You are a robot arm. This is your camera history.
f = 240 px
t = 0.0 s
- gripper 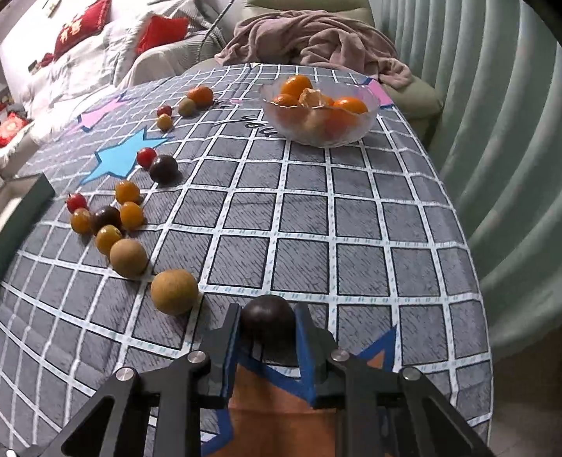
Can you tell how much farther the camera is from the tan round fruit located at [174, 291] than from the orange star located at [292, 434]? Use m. Looks like 0.029 m.
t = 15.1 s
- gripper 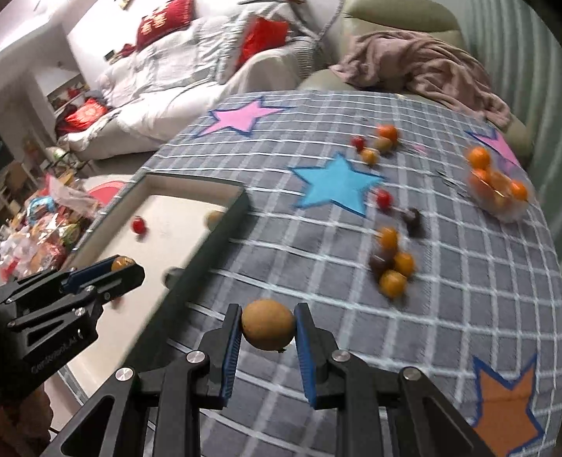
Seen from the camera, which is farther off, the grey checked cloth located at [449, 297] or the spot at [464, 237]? Farther: the spot at [464, 237]
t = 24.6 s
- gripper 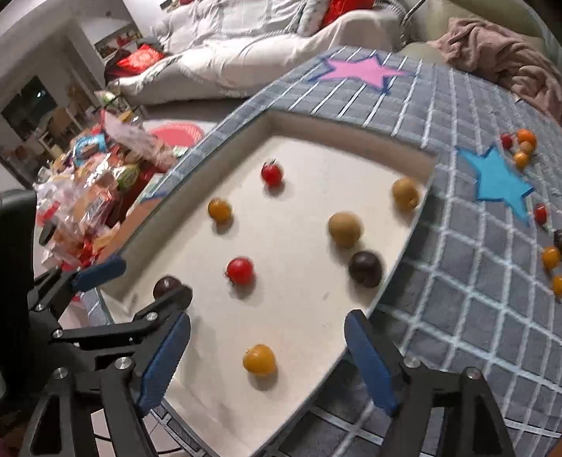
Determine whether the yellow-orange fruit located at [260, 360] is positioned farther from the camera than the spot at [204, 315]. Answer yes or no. No
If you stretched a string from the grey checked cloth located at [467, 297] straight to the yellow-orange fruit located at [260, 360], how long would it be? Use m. approx 0.162 m
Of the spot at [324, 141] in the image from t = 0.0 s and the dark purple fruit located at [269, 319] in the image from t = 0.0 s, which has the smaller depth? It looks like the dark purple fruit located at [269, 319] in the image from t = 0.0 s is nearer.
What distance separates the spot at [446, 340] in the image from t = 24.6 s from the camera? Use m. About 0.128 m.
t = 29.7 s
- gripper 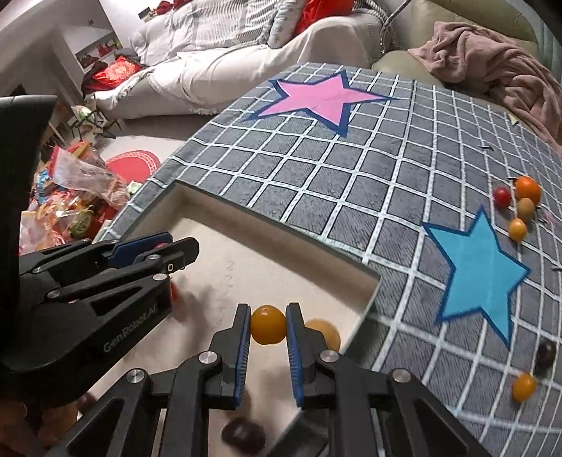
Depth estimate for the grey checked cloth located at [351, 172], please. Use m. The grey checked cloth located at [351, 172] sits about 0.231 m away.
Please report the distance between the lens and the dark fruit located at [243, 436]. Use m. Looks like 0.098 m.
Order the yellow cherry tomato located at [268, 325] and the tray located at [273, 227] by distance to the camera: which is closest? The yellow cherry tomato, by the look of it.
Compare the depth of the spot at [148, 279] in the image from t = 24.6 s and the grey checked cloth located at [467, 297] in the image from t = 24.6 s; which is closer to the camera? The grey checked cloth located at [467, 297] in the image from t = 24.6 s is nearer the lens.
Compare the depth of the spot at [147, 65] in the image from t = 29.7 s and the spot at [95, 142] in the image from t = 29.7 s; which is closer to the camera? The nearer one is the spot at [147, 65] in the image from t = 29.7 s.
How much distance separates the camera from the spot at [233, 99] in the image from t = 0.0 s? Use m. Its depth is about 0.323 m.
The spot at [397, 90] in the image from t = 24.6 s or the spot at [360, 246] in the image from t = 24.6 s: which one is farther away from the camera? That's the spot at [397, 90] in the image from t = 24.6 s.
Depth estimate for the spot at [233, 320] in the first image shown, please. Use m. The spot at [233, 320] in the first image shown sits about 0.098 m away.
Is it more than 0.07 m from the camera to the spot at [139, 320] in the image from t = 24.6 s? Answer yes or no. Yes
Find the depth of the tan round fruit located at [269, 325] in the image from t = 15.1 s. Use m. Approximately 0.100 m.
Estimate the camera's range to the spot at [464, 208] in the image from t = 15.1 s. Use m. Approximately 0.242 m.
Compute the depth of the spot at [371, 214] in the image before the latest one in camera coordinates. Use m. 0.196 m, roughly.
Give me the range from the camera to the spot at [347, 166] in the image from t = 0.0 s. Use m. Depth: 0.212 m.
